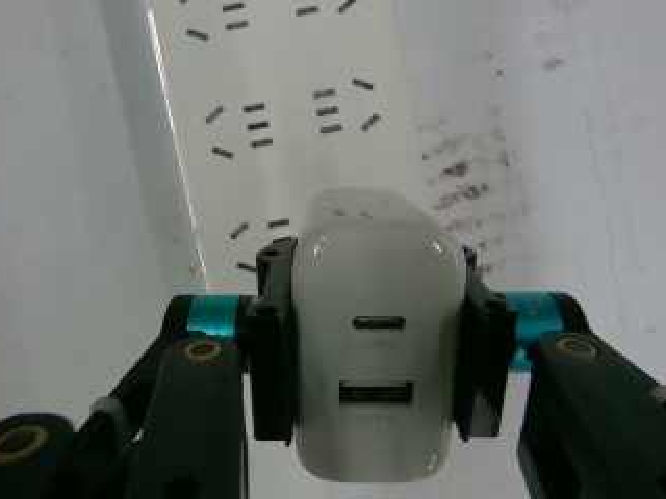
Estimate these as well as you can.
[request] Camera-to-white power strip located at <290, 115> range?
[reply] roughly 6.3 in
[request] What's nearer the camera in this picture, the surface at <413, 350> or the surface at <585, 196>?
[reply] the surface at <413, 350>
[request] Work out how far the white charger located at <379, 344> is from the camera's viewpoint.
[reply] roughly 3.3 in
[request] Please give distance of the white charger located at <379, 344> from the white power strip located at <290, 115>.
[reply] roughly 4.0 in
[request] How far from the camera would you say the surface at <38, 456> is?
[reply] roughly 2.0 in
